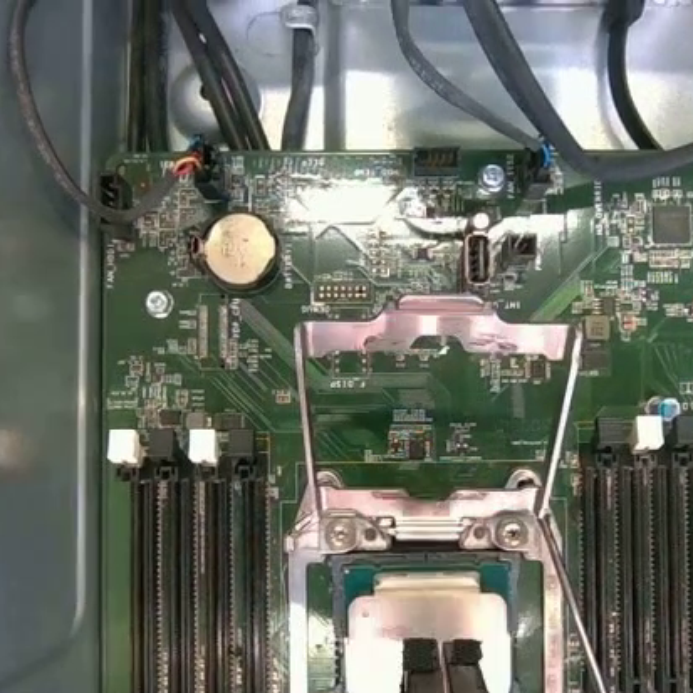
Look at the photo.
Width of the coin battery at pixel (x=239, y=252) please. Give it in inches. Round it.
I'd say 1in.

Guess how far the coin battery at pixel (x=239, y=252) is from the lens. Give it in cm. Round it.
Maybe 18cm.

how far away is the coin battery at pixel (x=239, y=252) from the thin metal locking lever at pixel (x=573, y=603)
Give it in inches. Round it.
Best guess: 5in.

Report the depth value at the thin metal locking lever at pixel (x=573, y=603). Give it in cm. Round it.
18cm or so.

